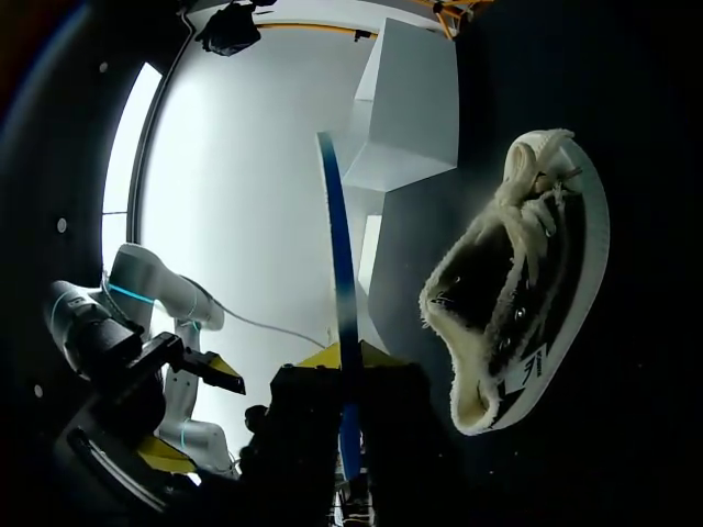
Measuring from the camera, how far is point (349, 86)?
1285mm

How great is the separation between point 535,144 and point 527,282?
9.4 cm

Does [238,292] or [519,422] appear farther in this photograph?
[238,292]

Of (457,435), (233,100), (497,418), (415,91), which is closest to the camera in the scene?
(497,418)

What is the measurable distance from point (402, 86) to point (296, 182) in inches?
49.17

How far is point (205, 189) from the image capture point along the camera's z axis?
4.264ft

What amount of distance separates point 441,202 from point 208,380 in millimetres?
390

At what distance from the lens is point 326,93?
1.28 m

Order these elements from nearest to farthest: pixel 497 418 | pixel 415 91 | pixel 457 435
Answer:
pixel 497 418 < pixel 457 435 < pixel 415 91

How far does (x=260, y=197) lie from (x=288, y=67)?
3.350 ft

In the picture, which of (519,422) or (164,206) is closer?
(519,422)

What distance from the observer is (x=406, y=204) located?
0.50 metres

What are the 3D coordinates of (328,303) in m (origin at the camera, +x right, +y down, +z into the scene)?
(-0.171, 0.297, 1.620)

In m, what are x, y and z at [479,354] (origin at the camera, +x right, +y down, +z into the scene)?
(0.064, 0.047, 0.098)

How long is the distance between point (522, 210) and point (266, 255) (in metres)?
1.52

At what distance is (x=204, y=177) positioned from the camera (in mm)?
1281

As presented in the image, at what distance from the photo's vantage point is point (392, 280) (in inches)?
21.30

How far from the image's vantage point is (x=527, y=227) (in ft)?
0.32

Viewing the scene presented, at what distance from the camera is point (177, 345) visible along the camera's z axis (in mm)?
167

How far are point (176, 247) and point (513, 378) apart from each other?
1.86 metres

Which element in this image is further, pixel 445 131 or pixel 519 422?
pixel 445 131

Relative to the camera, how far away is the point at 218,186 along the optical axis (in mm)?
1312

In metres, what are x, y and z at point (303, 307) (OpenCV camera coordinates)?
(-0.349, 0.327, 1.589)
